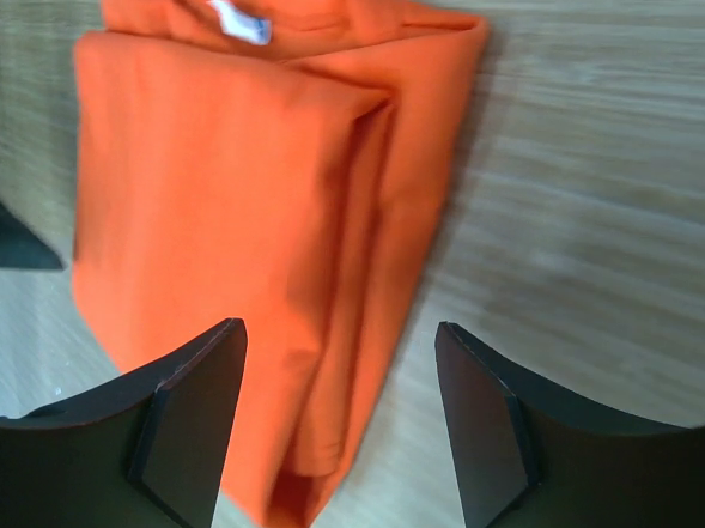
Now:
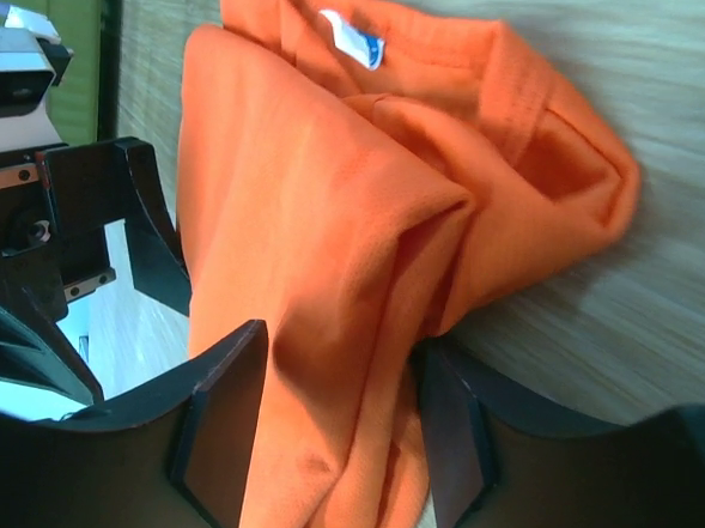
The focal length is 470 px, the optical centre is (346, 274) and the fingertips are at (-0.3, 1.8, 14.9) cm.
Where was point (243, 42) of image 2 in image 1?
[137, 38]
